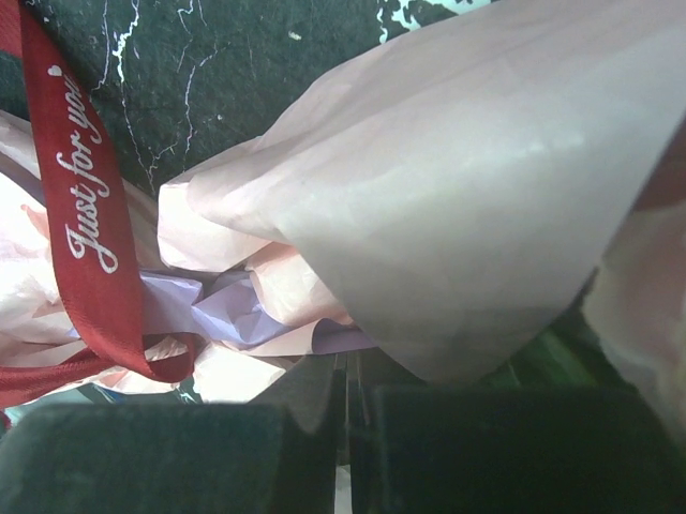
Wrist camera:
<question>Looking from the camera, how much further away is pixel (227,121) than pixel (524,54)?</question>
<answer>about 0.075 m</answer>
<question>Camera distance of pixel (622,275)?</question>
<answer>about 0.060 m</answer>
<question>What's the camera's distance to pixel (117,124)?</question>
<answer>about 0.165 m</answer>
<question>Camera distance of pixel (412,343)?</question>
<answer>about 0.083 m</answer>
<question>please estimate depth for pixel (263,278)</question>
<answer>about 0.121 m</answer>
